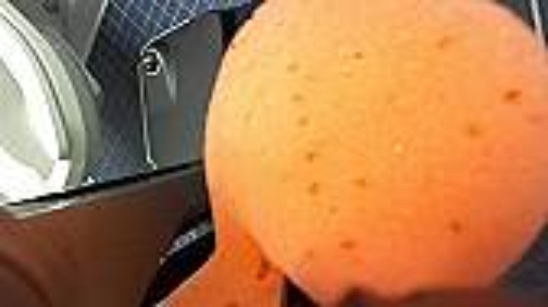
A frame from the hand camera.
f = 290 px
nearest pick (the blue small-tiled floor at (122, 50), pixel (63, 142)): pixel (63, 142)
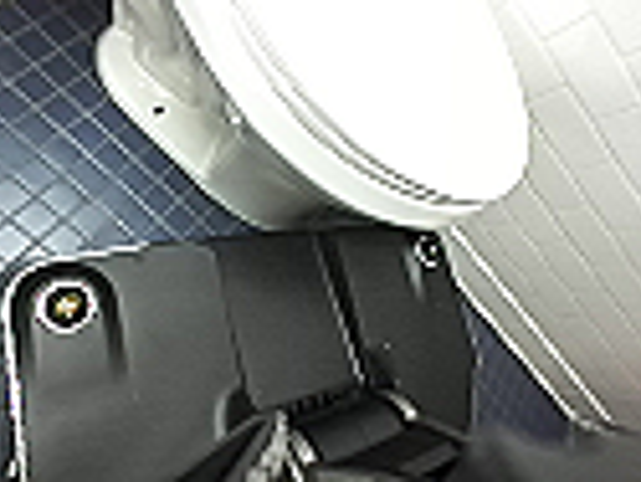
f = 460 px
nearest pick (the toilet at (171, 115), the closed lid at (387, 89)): closed lid
